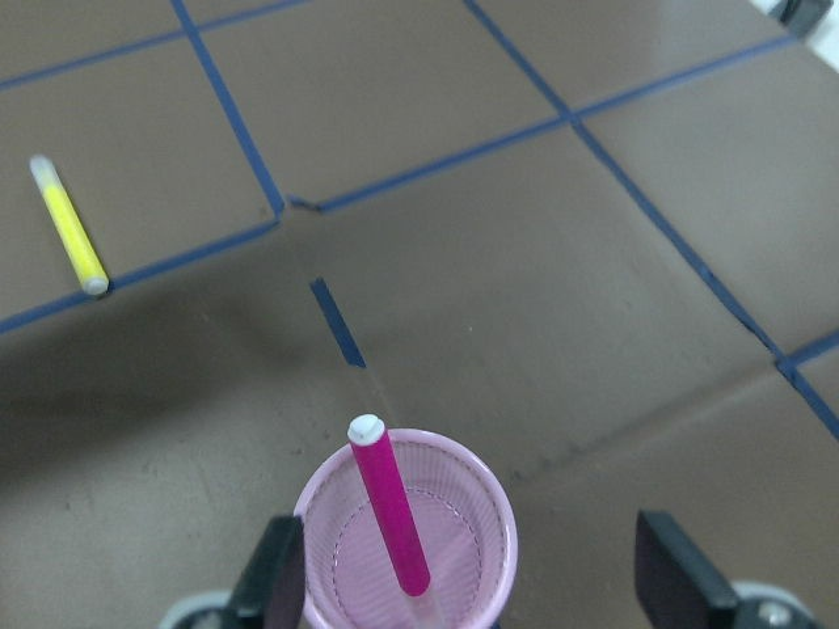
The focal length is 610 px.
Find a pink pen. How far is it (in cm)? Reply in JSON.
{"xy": [369, 433], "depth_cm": 23.9}
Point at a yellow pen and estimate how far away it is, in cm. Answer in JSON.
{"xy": [85, 262], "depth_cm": 40.2}
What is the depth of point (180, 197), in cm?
44.3
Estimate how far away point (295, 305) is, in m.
0.399
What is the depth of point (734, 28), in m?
0.544
